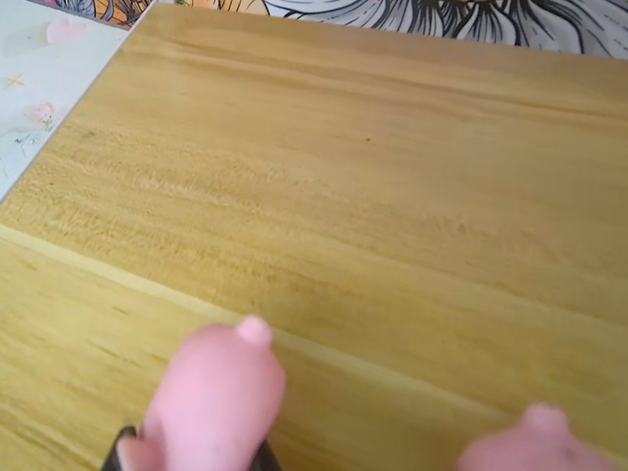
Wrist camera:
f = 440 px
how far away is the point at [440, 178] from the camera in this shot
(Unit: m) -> 0.159 m.
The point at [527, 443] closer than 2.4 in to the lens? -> No.
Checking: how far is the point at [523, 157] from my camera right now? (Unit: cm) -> 16.7 cm.
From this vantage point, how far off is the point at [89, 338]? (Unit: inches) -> 4.6 in.
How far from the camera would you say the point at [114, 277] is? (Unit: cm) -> 12.8 cm.
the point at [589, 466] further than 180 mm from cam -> No.
